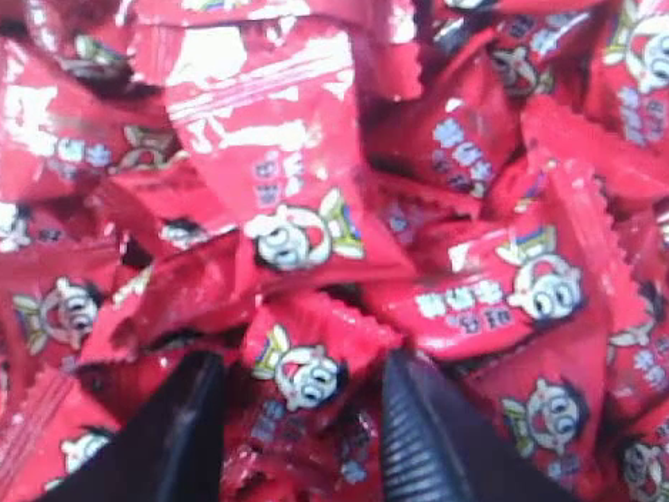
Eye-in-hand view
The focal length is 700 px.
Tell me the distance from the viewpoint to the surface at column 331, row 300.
Around 119 millimeters.
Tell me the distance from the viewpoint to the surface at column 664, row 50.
Around 105 millimeters.
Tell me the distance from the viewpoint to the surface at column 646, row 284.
Around 129 millimeters.
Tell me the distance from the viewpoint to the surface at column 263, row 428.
Around 123 millimeters.
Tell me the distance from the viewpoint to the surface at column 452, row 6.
Around 110 millimeters.
